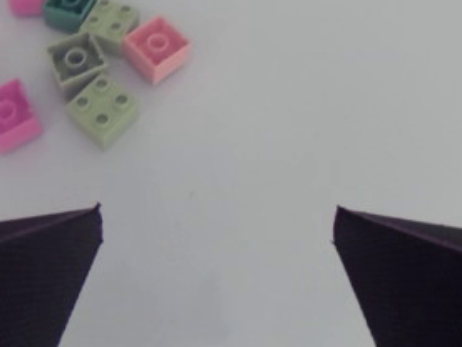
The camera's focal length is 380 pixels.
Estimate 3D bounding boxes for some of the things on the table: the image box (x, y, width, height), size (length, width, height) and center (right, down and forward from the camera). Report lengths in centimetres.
- light green toy block: [67, 75, 72, 74]; [3.4, 3.4, 1.9]; [-7.6, -3.4, 21.5] cm
- light green toy block: [47, 32, 62, 65]; [3.7, 3.3, 2.1]; [-9.6, -6.5, 21.9] cm
- pink toy block: [124, 17, 67, 67]; [3.7, 3.4, 2.2]; [-4.8, -7.6, 23.3] cm

